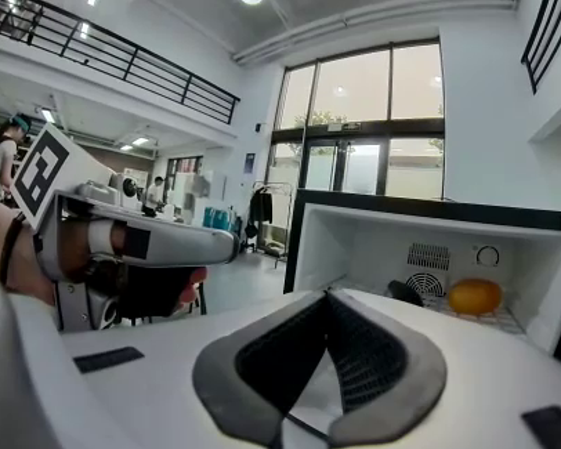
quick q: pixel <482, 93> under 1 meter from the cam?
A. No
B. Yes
A.
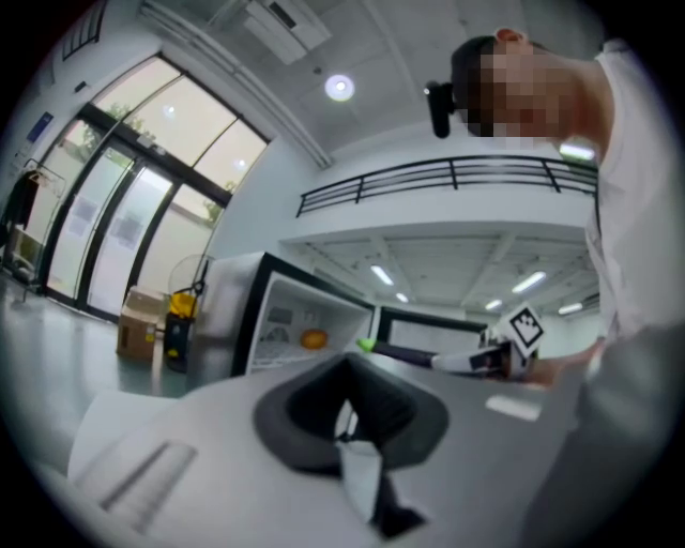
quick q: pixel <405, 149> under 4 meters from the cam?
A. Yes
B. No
A.
